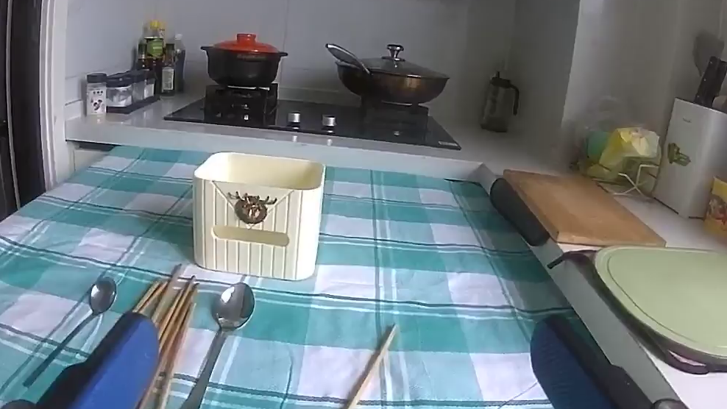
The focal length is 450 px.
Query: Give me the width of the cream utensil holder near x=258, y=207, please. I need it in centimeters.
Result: 15.8
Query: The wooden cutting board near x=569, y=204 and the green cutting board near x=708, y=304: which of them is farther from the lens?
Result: wooden cutting board
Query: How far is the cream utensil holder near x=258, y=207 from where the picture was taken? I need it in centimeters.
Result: 53.5
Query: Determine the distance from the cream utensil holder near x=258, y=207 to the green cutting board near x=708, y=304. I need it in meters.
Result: 0.596
